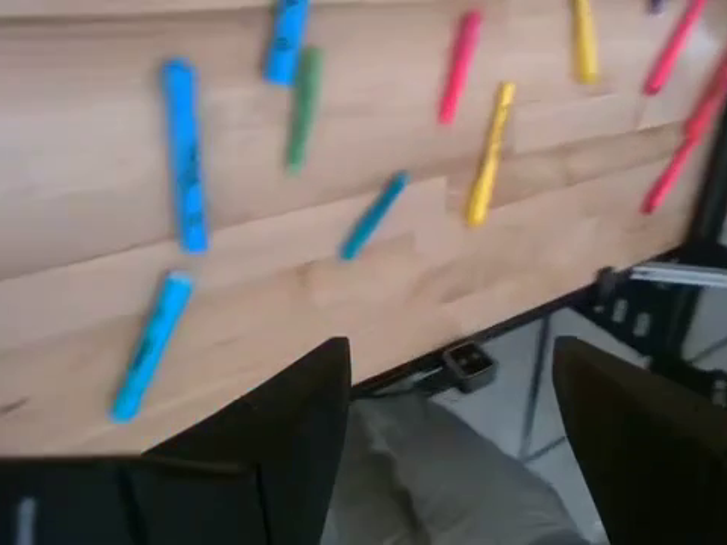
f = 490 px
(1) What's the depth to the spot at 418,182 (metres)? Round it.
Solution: Estimated at 0.43 m.
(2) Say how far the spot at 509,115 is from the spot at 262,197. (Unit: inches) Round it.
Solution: Around 9 in, point to point.
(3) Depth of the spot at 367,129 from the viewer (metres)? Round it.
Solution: The depth is 0.38 m.
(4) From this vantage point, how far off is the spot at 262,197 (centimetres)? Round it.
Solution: The spot at 262,197 sits about 37 cm away.
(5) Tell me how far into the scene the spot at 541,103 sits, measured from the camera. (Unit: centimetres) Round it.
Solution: 45 cm, roughly.
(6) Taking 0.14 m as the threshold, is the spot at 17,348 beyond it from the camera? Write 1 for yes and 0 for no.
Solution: 1
